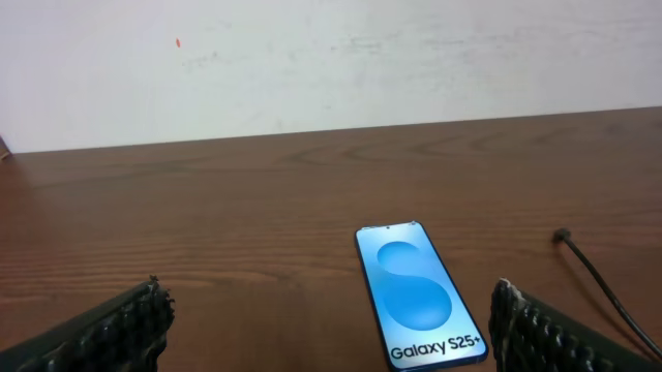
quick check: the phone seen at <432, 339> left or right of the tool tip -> right
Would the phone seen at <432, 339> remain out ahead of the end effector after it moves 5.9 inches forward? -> no
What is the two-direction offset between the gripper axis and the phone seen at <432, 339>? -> 3.0 inches right and 5.7 inches down
